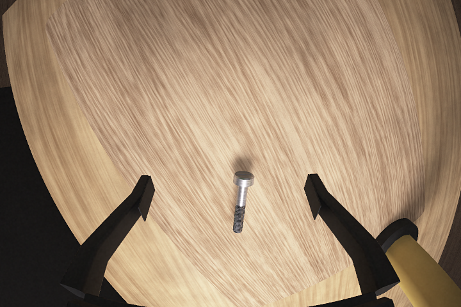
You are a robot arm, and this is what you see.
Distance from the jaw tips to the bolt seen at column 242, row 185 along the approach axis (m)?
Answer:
roughly 0.038 metres
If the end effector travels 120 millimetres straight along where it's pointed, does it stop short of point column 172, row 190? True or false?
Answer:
false
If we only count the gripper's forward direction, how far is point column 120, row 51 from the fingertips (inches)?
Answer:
roughly 3.7 inches
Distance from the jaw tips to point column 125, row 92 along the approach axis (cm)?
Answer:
roughly 8.1 centimetres
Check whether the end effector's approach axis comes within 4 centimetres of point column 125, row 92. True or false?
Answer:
false
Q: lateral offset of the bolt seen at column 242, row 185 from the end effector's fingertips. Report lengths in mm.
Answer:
right: 12 millimetres
